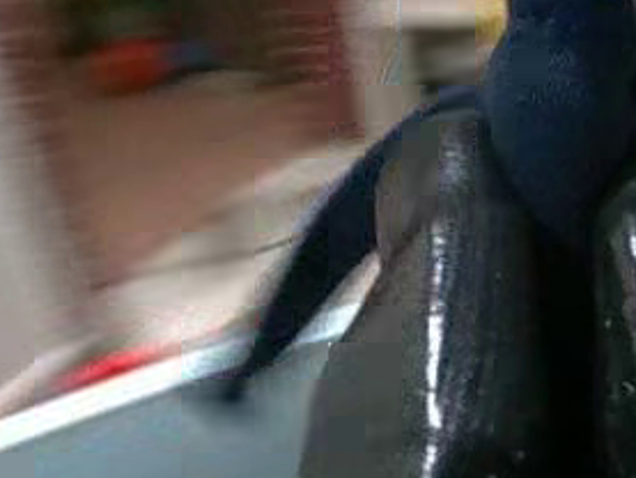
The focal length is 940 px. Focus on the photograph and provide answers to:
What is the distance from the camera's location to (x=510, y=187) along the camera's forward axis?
0.07 m

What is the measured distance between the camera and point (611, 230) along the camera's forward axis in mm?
69

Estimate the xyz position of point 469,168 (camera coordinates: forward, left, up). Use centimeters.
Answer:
(7.4, -1.2, 0.5)

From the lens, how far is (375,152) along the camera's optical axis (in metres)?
0.10

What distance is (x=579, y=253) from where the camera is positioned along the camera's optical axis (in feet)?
0.24

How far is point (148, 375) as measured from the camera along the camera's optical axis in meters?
0.53

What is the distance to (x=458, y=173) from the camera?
2.91 inches

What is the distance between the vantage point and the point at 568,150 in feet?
0.24

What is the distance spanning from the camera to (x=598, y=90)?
0.07 m

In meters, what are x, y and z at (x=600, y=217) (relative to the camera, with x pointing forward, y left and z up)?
(0.072, -0.022, 0.002)

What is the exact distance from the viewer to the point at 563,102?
73 mm
